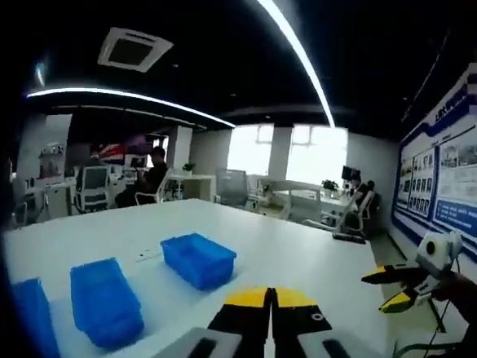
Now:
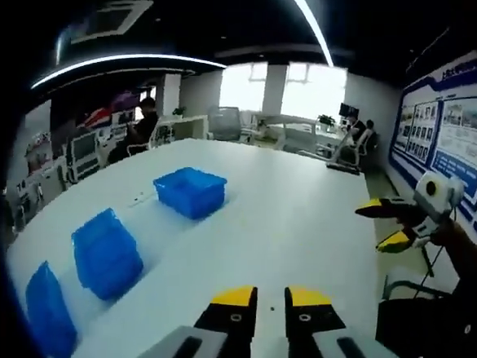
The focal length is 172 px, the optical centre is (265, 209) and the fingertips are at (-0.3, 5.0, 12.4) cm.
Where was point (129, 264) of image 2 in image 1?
[129, 322]
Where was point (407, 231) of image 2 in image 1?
[408, 291]
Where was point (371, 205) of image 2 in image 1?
[376, 272]
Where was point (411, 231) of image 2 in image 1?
[412, 291]
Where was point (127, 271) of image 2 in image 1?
[127, 328]
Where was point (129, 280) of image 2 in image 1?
[128, 336]
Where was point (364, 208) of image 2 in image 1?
[369, 275]
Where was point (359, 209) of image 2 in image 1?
[365, 277]
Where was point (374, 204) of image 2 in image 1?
[379, 271]
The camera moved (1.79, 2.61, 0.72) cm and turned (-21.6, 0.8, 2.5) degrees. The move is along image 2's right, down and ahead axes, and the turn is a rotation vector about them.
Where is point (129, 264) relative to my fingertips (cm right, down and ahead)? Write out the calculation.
In image 1: (129, 322)
Lens distortion: too large to triangulate
Depth ~ 19.0 cm
Right of the camera ~ -20.8 cm
Down from the camera ~ 8.4 cm
From the fingertips = (right, down, depth) - fingertips = (-20.8, 8.4, 19.0) - (-0.3, 5.0, 12.4) = (-20.5, 3.4, 6.6) cm
Would the fingertips close on that exact spot? no
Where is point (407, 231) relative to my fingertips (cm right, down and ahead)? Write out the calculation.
In image 1: (408, 291)
Lens distortion: too large to triangulate
Depth ~ 18.5 cm
Right of the camera ~ 20.5 cm
Down from the camera ~ 3.1 cm
From the fingertips = (right, down, depth) - fingertips = (20.5, 3.1, 18.5) - (-0.3, 5.0, 12.4) = (20.8, -1.9, 6.1) cm
Would the fingertips close on that exact spot? no
